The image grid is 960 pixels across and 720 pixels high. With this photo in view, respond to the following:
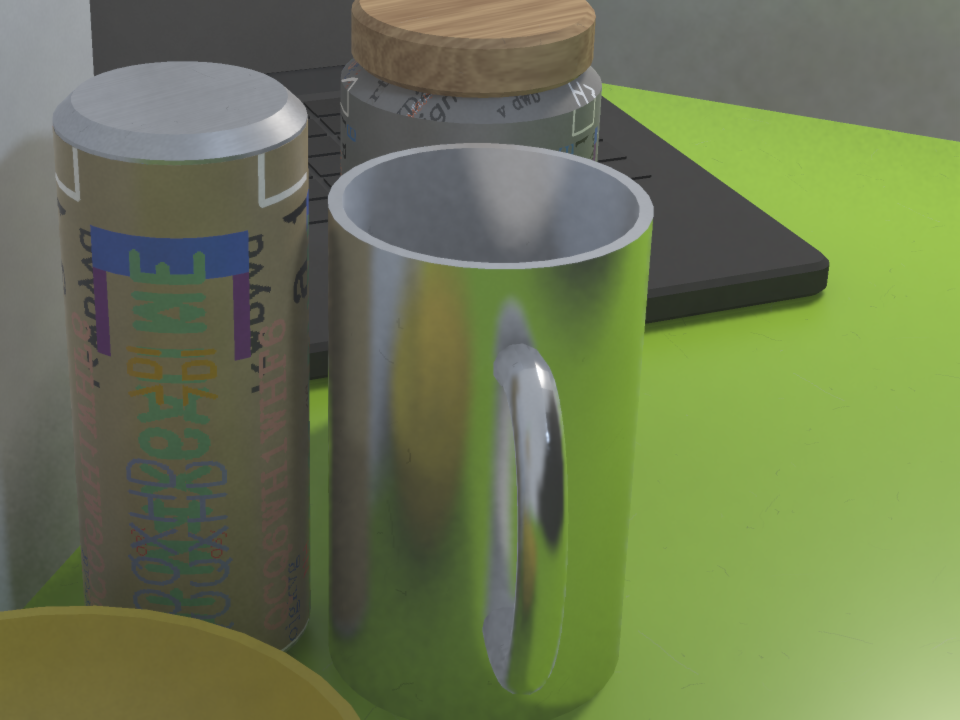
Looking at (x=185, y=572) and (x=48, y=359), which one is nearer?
(x=185, y=572)

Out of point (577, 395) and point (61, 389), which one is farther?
point (61, 389)

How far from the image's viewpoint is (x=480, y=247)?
18.45 inches

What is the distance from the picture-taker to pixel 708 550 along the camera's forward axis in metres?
0.520

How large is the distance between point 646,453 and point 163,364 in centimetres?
18.5

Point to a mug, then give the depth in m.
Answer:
[452, 431], 0.416 m

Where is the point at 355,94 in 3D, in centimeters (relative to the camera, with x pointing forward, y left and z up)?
(50.4, 3.1, 6.6)

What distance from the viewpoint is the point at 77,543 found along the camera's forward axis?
20.10 inches

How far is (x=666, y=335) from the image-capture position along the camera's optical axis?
0.632 meters

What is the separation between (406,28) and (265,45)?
11.78 inches

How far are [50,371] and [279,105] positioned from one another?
10.4 centimetres

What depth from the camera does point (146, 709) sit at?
41.4cm

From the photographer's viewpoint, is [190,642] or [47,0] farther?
[47,0]

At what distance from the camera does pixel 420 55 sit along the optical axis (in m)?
0.486

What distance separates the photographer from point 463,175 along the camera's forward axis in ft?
1.509

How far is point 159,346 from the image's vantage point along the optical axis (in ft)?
1.371

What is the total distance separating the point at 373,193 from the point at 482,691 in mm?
113

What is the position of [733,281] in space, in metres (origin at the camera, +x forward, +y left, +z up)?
(0.643, -0.081, 0.025)
